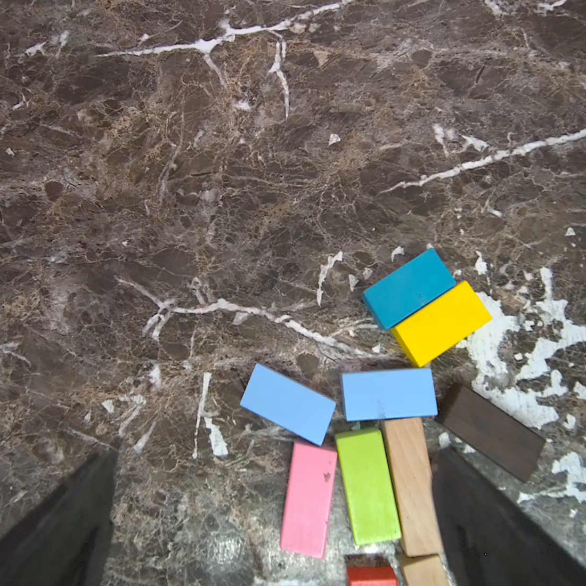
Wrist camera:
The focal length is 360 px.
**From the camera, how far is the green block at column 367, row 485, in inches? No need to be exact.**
About 9 in.

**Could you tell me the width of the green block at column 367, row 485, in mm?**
Close to 30 mm.

